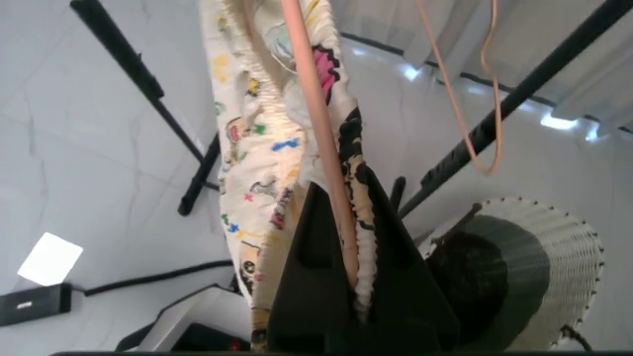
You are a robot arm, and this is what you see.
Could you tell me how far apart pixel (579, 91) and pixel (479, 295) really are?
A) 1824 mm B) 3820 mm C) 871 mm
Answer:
C
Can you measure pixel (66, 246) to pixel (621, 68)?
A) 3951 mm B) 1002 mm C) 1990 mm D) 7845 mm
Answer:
C
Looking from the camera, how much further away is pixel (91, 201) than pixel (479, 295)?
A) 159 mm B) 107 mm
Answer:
A
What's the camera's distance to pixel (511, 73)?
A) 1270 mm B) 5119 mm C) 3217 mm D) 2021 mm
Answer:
A
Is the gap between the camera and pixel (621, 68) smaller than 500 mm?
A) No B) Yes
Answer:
A
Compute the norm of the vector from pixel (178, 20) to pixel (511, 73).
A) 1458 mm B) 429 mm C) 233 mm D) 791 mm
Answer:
A
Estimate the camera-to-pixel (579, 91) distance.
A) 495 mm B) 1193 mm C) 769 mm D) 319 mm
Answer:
B
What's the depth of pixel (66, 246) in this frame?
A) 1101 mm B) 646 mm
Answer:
A
